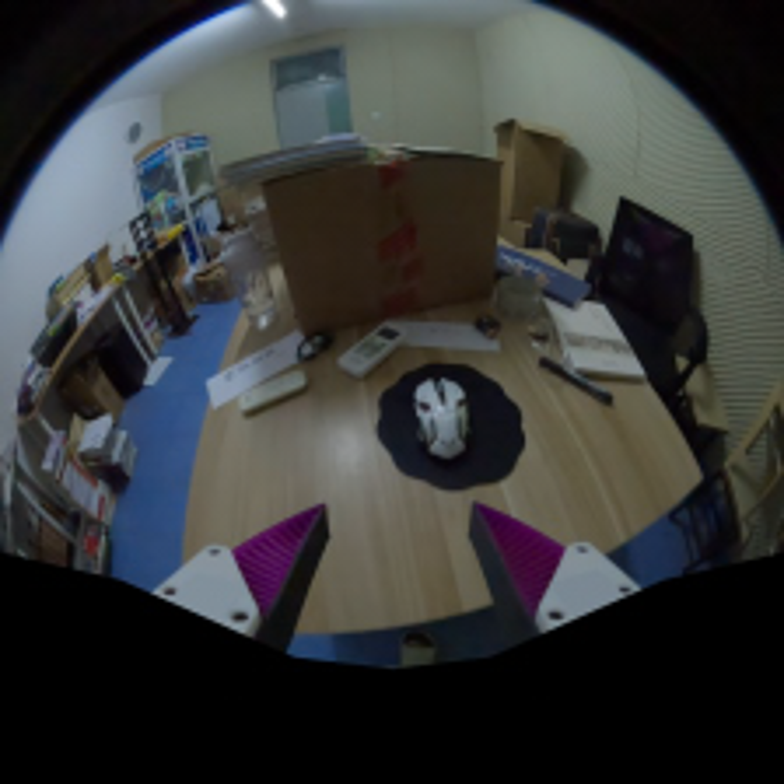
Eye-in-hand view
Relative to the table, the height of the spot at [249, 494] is 0.000 meters.
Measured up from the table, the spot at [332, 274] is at 0.123 meters.
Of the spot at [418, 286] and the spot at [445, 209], the spot at [418, 286] is lower.
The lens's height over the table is 0.340 meters.
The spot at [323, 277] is 0.121 meters above the table.
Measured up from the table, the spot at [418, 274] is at 0.087 meters.
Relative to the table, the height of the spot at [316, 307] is 0.064 meters.
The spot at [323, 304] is 0.066 meters above the table.
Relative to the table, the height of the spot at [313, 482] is 0.000 meters.
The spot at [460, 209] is 0.207 meters above the table.
